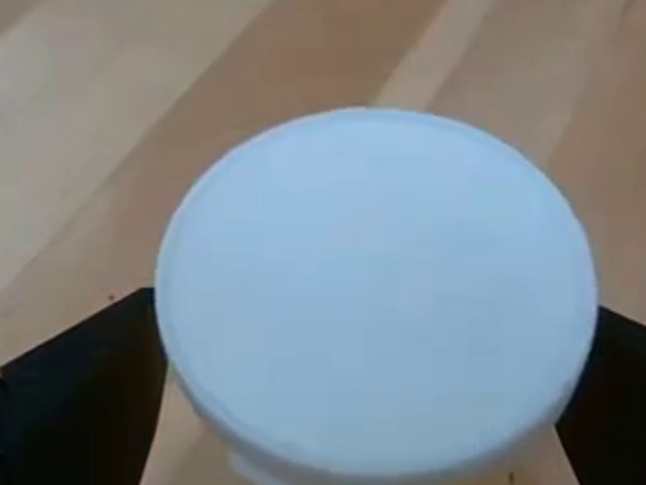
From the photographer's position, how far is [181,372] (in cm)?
7.6

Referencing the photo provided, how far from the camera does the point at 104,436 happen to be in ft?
0.26

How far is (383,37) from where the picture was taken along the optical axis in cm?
19.6

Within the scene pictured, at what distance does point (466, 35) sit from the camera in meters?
0.20

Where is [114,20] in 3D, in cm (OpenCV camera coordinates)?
(-6.5, -6.9, 20.8)

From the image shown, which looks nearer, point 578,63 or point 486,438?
point 486,438

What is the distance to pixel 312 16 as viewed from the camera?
0.20 meters

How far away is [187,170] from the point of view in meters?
0.17

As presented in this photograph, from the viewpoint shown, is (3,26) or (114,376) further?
(3,26)

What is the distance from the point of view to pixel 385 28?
19.8 cm

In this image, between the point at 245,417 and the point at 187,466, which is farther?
the point at 187,466

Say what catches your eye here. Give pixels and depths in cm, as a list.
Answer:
- pill bottle [376,305]: 7.8 cm

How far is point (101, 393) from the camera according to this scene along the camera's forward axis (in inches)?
3.11

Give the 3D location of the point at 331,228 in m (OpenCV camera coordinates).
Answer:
(0.001, -0.002, 0.084)

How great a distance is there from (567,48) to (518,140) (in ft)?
0.12

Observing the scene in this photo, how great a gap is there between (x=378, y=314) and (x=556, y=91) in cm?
12.5
